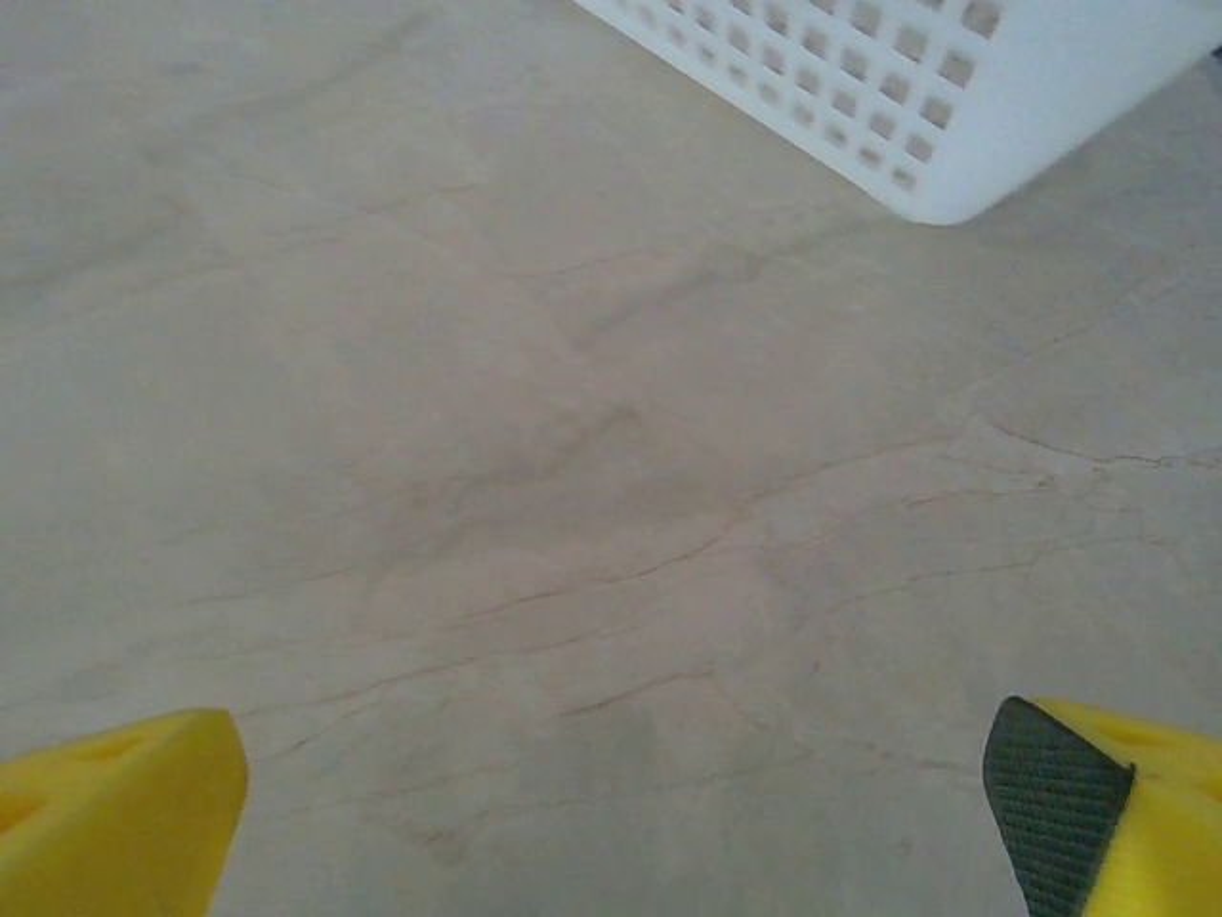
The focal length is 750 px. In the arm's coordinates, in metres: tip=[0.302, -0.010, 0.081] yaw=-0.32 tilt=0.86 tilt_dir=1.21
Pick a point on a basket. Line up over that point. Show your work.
Basket: pixel (940, 104)
Where the gripper would land: (599, 759)
Offset right in the picture: about 0.076 m
Offset up in the picture: about 0.133 m
Picture right, in the arm's axes = (cos(yaw), sin(yaw)) = (cos(-0.32), sin(-0.32)) = (0.949, -0.315)
Picture up, in the arm's axes = (-sin(yaw), cos(yaw)) = (0.315, 0.949)
Move = offset right * picture right + offset up * picture up = 0.076 * (0.949, -0.315) + 0.133 * (0.315, 0.949) = (0.114, 0.102) m
New position = tip + move = (0.302, -0.010) + (0.114, 0.102) = (0.416, 0.092) m
Length of the move = sqrt(0.114^2 + 0.102^2) = 0.153 m
Lined up before moving (within 0.02 m)? 0.153 >= 0.02, so no
